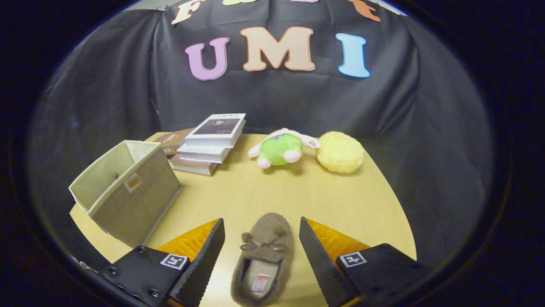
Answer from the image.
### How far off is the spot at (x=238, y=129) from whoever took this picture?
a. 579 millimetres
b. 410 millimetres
a

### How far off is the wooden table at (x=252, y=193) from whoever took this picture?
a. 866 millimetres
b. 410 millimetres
b

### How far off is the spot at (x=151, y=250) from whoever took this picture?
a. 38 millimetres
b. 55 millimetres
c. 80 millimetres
b

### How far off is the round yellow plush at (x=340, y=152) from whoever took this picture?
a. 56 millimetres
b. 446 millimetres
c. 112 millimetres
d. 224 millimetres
b

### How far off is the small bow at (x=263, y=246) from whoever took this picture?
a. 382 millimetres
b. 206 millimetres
b

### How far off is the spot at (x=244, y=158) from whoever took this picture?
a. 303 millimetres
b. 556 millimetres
b

